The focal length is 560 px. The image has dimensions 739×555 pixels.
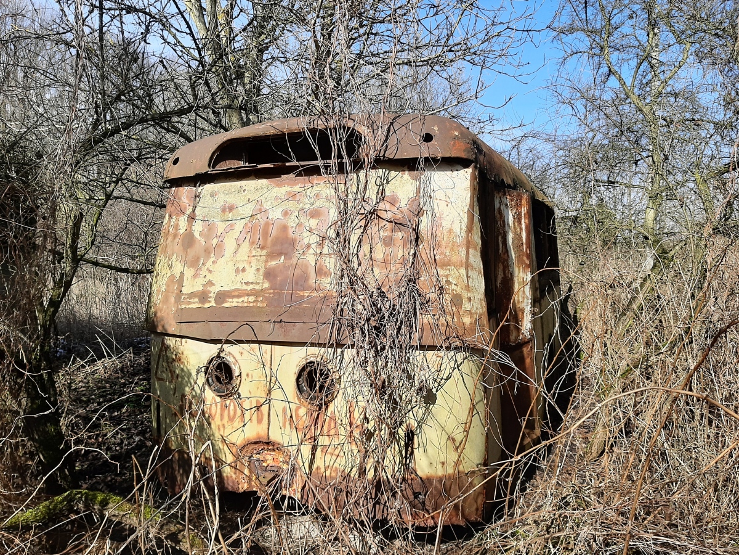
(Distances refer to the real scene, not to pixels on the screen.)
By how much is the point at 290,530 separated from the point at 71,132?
349 centimetres

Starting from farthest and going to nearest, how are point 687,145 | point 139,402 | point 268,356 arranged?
point 687,145 → point 139,402 → point 268,356

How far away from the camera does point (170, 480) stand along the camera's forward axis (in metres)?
3.26

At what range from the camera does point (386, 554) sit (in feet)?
8.72

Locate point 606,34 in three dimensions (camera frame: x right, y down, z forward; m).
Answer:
(3.89, -4.00, 9.25)

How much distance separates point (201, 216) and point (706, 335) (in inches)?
126

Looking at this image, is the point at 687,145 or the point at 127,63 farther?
the point at 687,145

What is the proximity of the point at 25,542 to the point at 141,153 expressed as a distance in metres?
4.73

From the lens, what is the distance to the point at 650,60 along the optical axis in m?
8.82

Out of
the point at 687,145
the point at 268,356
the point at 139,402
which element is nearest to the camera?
the point at 268,356

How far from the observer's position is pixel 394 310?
9.33 ft

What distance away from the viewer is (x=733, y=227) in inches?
233

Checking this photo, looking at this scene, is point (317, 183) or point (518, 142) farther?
point (518, 142)

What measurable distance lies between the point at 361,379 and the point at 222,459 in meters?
0.93

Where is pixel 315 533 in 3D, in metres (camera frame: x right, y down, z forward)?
(-0.28, 1.32, 2.91)

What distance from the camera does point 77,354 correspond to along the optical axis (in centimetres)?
721

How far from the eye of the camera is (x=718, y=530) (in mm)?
2904

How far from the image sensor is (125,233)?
10062 mm

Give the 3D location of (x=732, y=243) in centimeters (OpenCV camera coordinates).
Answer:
(235, -22, 364)

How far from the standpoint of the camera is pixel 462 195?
2914 millimetres

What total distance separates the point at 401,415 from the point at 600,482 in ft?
3.65

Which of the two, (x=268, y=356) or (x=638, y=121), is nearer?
(x=268, y=356)

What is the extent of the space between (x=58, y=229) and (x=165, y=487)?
6.77ft
